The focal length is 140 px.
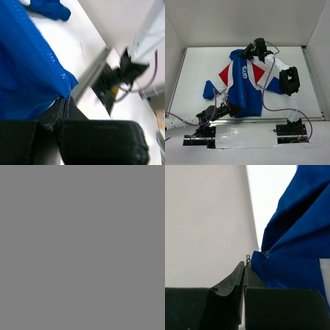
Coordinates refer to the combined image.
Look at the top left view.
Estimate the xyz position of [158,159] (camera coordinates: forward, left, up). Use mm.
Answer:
(610, -331, -337)

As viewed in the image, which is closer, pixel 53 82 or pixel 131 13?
pixel 53 82

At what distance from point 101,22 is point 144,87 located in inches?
16.24

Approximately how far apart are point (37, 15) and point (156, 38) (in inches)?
11.95

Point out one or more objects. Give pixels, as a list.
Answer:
- zipper teeth [53,60]

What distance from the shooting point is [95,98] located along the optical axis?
40.7 centimetres

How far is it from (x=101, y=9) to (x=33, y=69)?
63.7cm

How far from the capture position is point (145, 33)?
329 millimetres

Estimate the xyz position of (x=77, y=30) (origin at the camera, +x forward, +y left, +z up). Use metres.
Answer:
(0.497, 0.019, 0.190)

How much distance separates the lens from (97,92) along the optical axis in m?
0.42

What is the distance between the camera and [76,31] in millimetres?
491

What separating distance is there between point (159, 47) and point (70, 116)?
27.11 inches

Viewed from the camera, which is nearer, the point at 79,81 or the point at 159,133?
the point at 79,81

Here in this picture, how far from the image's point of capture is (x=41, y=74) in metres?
0.12

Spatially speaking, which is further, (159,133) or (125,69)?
(159,133)

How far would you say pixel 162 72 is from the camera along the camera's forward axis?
2.279ft

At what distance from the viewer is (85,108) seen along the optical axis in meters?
0.35

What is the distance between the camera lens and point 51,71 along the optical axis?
12.4 centimetres
